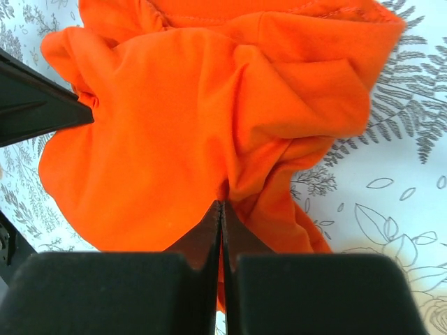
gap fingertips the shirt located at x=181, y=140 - 1.7 inches
